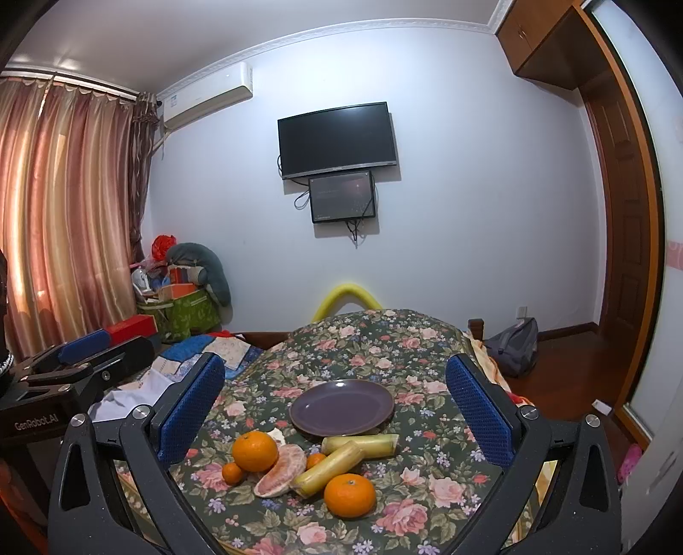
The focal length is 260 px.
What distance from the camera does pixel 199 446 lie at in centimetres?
33.6

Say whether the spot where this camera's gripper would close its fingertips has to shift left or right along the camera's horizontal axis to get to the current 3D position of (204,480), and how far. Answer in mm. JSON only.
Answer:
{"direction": "left", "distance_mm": 188}

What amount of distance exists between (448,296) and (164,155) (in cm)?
256.2

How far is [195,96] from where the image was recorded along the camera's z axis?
1489mm

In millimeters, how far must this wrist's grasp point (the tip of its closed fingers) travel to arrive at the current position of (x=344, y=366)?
562

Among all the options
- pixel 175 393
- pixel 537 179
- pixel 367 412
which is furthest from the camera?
pixel 537 179

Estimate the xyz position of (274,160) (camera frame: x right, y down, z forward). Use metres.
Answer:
(-0.405, -0.838, 1.640)

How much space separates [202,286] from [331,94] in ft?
5.372

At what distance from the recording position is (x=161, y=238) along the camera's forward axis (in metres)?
1.874

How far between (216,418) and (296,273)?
4.534 feet

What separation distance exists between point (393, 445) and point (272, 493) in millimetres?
182

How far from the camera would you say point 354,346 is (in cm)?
73.7

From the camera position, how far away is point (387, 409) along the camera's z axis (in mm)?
426

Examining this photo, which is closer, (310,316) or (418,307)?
(418,307)

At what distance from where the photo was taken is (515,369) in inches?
47.25

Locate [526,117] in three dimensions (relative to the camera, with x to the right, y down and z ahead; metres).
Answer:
(1.387, -1.191, 1.220)

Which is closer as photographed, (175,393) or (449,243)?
(175,393)

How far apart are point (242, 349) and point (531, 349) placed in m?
1.615

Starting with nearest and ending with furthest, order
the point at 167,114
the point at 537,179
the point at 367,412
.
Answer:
the point at 367,412
the point at 537,179
the point at 167,114

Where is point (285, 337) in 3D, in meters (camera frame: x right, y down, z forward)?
(-0.214, 0.244, 1.156)

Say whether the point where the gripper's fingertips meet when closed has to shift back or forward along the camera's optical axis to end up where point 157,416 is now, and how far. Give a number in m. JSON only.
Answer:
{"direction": "back", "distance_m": 0.066}

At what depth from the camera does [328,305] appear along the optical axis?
1.732 metres

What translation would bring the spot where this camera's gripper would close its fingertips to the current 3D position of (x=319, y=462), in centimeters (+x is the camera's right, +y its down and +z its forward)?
(-2.0, 20.2, 16.3)

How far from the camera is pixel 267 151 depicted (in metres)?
1.633

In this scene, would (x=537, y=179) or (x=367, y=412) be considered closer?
(x=367, y=412)

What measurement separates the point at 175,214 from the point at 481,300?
242.5cm

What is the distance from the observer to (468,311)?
161.7 cm
